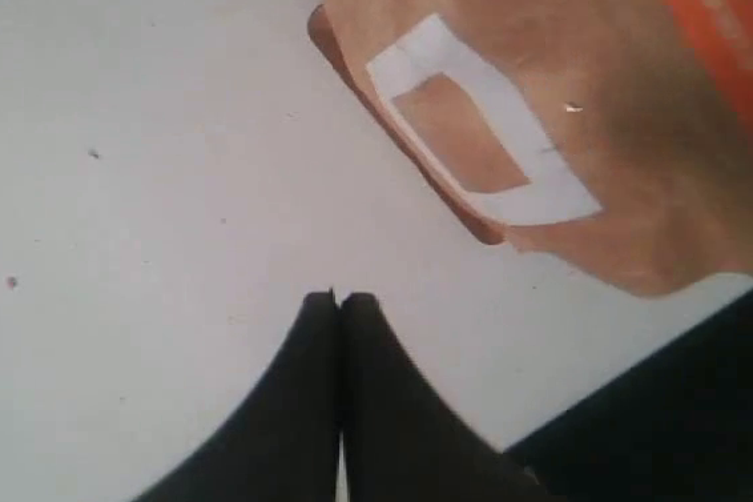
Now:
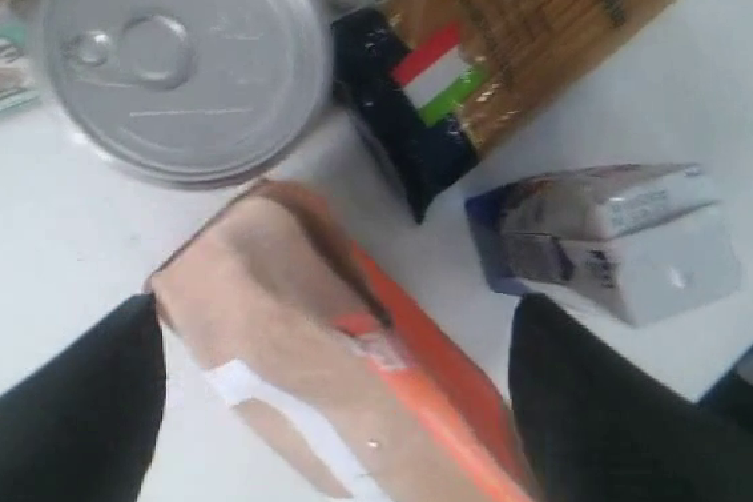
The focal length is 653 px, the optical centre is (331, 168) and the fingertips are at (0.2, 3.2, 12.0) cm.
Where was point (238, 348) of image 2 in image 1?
out of view
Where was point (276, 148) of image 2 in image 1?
out of view
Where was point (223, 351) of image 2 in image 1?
[417, 7]
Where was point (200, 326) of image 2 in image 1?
out of view
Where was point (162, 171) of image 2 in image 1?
out of view
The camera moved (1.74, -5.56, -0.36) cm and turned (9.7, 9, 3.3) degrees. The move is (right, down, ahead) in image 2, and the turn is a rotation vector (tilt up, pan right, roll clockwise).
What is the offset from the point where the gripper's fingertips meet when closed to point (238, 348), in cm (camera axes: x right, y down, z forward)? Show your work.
Same point in image 1: out of view, so can't triangulate
Depth ≈ 15.8 cm
Right of the camera = (x - centre x) × depth / focal length = (238 - 331) × 15.8 / 653 = -2.3 cm
Down from the camera = (y - centre y) × depth / focal length = (348 - 168) × 15.8 / 653 = 4.4 cm
Offset = (right, down, depth) - fingertips = (-2.3, 4.4, 15.8) - (0.2, 3.2, 12.0) = (-2.5, 1.2, 3.8) cm
Between the fingers? no
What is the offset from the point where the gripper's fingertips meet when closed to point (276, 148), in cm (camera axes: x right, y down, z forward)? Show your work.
Same point in image 1: out of view, so can't triangulate
Depth ≈ 17.4 cm
Right of the camera = (x - centre x) × depth / focal length = (276 - 331) × 17.4 / 653 = -1.5 cm
Down from the camera = (y - centre y) × depth / focal length = (148 - 168) × 17.4 / 653 = -0.5 cm
Offset = (right, down, depth) - fingertips = (-1.5, -0.5, 17.4) - (0.2, 3.2, 12.0) = (-1.7, -3.7, 5.4) cm
Between the fingers? no
